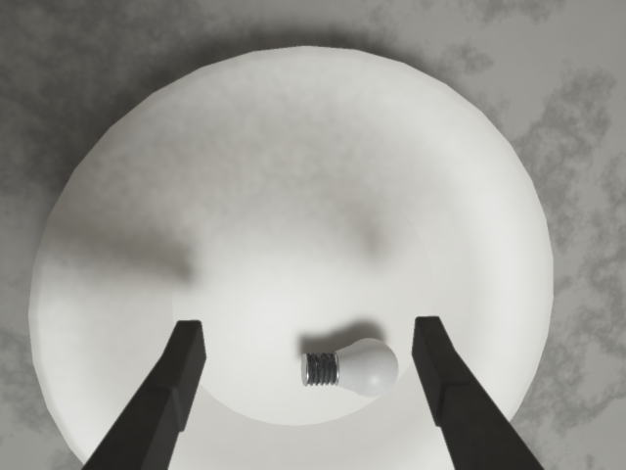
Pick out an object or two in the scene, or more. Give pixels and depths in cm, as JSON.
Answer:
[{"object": "bulb", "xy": [354, 368], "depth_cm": 15.2}, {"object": "plate", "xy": [290, 259], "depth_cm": 15.8}]

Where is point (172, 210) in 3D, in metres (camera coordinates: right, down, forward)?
(-0.047, -0.008, 0.142)

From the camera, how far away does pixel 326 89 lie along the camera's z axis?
134mm

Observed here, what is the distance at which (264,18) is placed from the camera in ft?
0.471

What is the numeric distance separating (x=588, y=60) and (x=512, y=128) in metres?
0.040

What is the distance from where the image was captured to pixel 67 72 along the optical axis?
0.136 meters

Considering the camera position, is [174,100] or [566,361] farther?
[566,361]

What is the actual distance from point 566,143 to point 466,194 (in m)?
0.056

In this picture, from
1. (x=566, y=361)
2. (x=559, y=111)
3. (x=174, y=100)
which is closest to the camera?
(x=174, y=100)

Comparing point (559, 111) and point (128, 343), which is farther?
point (559, 111)

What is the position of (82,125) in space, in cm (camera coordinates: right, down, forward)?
(-7.5, -3.6, 14.0)

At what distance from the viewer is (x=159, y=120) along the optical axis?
125mm

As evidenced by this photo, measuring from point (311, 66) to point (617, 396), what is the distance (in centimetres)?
20.9

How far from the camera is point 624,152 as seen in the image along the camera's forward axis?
0.179 m

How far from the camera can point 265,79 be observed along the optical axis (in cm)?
12.9

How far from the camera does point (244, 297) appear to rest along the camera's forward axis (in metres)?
0.158

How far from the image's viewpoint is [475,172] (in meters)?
0.150

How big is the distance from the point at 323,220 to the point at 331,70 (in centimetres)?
5.2
